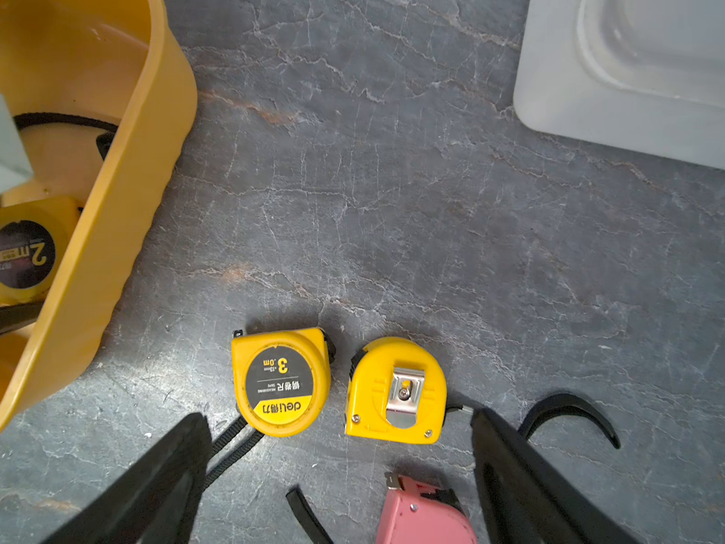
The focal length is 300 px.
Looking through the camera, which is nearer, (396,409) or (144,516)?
(144,516)

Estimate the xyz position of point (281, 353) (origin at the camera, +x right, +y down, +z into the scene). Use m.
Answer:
(-0.048, 0.044, 0.174)

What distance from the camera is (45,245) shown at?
0.528 feet

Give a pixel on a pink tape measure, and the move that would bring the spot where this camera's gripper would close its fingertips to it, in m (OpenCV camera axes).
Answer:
(422, 513), offset (0.043, 0.087, 0.094)

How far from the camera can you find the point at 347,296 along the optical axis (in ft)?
0.67

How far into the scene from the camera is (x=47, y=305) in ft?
0.41

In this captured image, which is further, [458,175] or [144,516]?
[458,175]

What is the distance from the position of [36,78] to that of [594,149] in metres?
0.38

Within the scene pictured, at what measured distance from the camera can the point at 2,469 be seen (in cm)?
18.1

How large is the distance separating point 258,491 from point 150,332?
12.0 centimetres

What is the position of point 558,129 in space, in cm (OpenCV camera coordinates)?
(12.4, -8.5, 20.3)

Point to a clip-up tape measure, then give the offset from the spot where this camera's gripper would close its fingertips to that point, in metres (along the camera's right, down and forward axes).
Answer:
(395, 390), offset (0.026, 0.016, 0.086)

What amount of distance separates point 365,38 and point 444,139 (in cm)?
8.3

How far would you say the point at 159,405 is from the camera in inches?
7.53

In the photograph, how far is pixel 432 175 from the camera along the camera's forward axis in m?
0.21

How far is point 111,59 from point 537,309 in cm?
32.4

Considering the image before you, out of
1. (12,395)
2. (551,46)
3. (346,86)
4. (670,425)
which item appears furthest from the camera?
(670,425)

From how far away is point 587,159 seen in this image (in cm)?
21.8

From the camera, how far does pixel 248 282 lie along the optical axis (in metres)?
0.20
